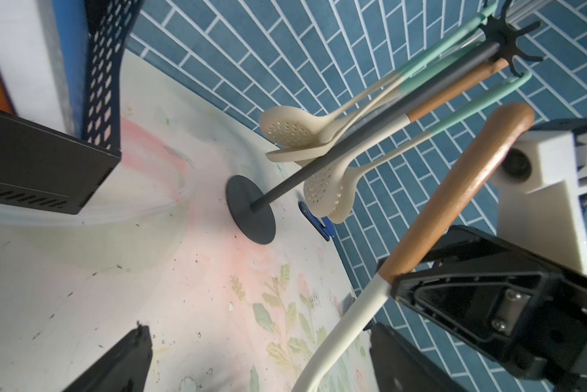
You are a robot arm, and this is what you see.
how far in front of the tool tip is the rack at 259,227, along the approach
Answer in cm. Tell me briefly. 31.2 centimetres in the pointing direction.
